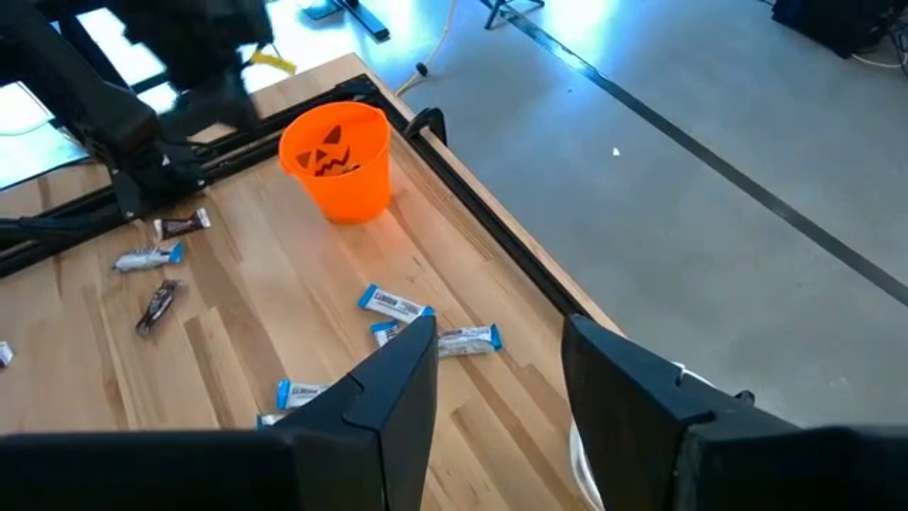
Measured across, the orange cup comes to 142 mm.
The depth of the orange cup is 685 mm.
